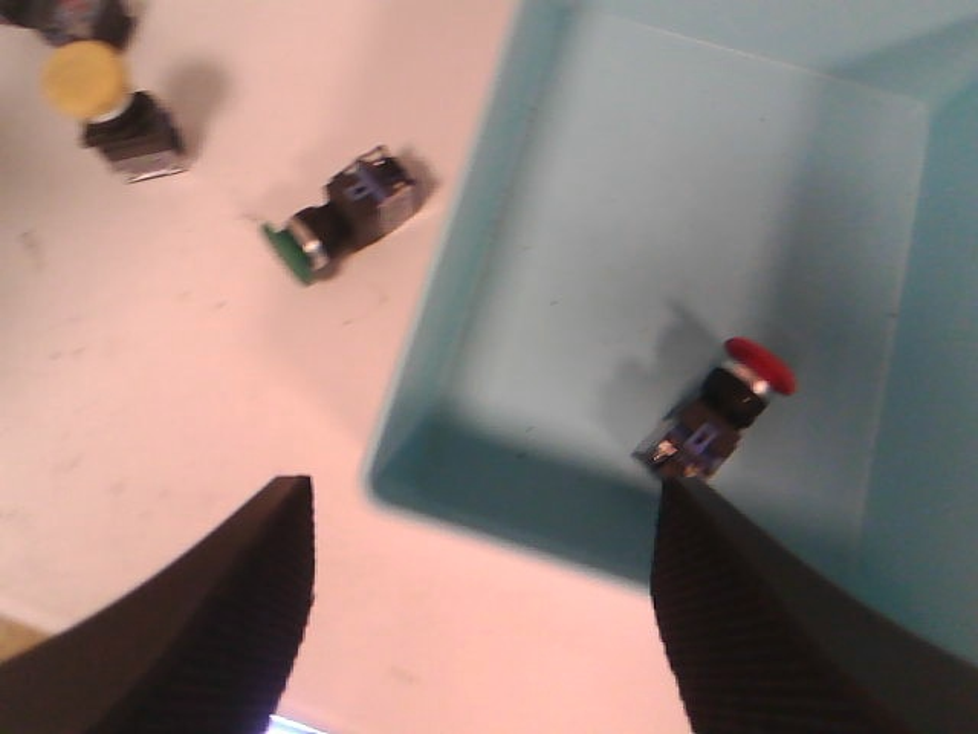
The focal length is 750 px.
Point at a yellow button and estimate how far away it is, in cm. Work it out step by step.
Pixel: (83, 80)
Opposite edges: (43, 90), (124, 69)
Size in pixels = √((124 − 43)² + (90 − 69)²) = 84 px
True size ≈ 3.9 cm
Depth = focal length × true size / size in pixels = 750 × 3.9 / 84 = 34.8 cm
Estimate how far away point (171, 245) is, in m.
0.406
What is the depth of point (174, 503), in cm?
37.7
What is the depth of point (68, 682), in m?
0.062
